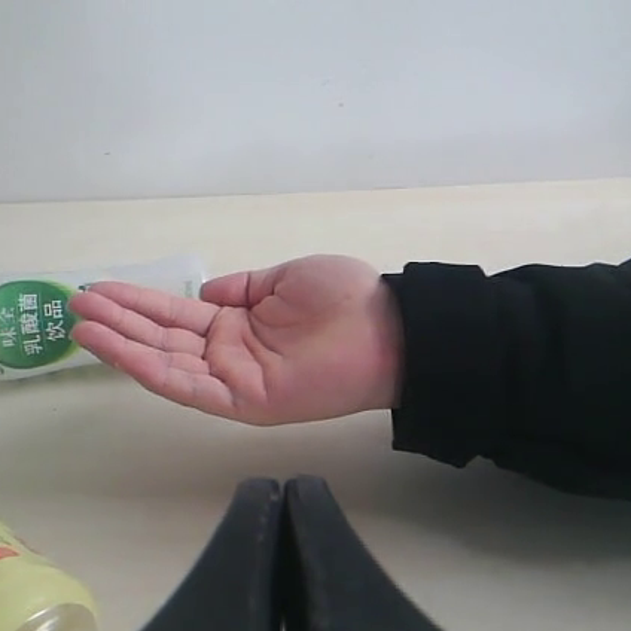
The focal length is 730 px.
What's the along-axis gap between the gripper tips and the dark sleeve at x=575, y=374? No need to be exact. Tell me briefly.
Roughly 155 millimetres ahead of the tips.

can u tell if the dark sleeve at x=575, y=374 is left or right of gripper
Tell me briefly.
My answer: right.

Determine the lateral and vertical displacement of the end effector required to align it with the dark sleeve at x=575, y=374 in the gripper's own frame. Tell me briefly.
Shift 115 millimetres to the right and 41 millimetres down.

